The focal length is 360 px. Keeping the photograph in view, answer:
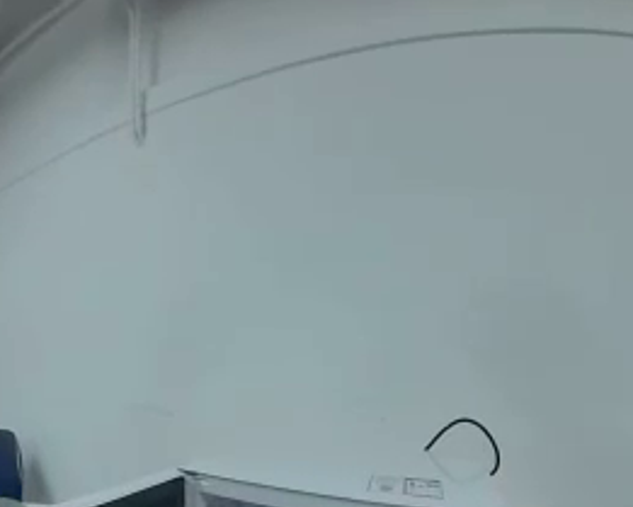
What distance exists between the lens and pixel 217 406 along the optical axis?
3.154 feet

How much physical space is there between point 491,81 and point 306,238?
2.267 ft

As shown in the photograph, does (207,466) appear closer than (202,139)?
Yes

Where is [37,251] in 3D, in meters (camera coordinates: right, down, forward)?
(-1.190, -0.070, 1.321)

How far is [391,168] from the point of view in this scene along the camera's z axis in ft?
3.375

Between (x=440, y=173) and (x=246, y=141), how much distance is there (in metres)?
0.581

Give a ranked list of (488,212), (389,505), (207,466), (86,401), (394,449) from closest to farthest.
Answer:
(389,505)
(207,466)
(394,449)
(488,212)
(86,401)

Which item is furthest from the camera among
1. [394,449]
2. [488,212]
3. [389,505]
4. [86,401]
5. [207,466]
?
[86,401]

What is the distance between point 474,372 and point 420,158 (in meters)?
0.561

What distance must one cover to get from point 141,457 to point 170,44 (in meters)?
1.591

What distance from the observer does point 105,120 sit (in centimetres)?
138.1

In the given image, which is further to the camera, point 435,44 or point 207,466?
point 435,44

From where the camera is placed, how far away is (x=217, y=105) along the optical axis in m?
1.238

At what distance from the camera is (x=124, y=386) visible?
104.7cm

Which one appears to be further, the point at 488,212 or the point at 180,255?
the point at 180,255

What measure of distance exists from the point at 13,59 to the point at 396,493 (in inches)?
107.22

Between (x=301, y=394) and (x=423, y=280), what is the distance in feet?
1.400

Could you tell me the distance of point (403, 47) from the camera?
1123 mm

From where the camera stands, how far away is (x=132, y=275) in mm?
1148

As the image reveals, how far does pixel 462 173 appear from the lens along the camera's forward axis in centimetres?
97.9

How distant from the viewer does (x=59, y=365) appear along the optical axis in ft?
3.749

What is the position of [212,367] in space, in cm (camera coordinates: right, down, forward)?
(-30.0, 32.7, 99.6)

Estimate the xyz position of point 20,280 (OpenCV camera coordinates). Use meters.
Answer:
(-1.305, 0.054, 1.313)
